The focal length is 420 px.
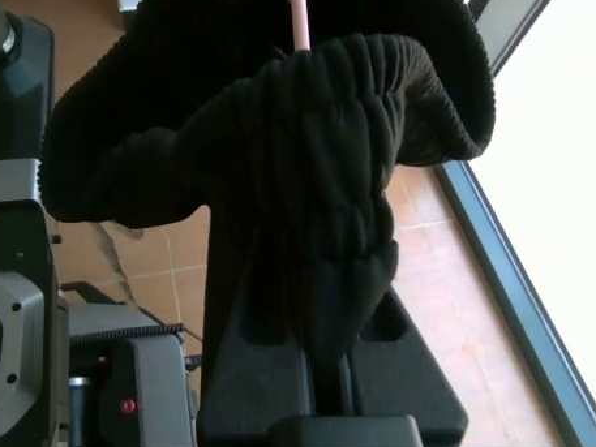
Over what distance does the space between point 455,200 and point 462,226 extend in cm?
8.8

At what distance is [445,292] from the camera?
1.287 m

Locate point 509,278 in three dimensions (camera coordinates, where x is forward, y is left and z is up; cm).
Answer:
(131.9, -64.2, -16.8)

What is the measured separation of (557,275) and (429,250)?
1.298ft

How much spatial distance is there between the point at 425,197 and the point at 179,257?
2.719ft

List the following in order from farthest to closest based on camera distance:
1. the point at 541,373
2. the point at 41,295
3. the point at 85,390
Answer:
1. the point at 541,373
2. the point at 85,390
3. the point at 41,295

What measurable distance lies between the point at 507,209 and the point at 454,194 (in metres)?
0.210

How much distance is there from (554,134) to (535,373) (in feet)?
2.273

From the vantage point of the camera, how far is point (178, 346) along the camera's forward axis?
908mm

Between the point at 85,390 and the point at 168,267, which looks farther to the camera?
the point at 168,267

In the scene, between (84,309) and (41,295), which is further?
(84,309)

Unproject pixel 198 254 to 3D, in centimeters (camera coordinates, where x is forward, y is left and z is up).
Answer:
(127.3, 30.3, -9.6)

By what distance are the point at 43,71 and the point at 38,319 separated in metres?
0.290

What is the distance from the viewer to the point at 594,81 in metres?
1.140

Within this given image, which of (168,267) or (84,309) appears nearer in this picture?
(84,309)

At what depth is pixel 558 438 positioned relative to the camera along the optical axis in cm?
113.7

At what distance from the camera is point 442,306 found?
4.155 feet

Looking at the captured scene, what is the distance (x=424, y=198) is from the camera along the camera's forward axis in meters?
1.438

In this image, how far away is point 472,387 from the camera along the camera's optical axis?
1170 millimetres

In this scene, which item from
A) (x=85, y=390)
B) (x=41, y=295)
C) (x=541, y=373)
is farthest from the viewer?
(x=541, y=373)

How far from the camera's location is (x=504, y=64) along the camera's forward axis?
1.378 meters

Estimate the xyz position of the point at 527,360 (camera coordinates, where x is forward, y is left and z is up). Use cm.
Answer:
(124.0, -65.7, -39.4)

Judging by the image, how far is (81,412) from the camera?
0.839m
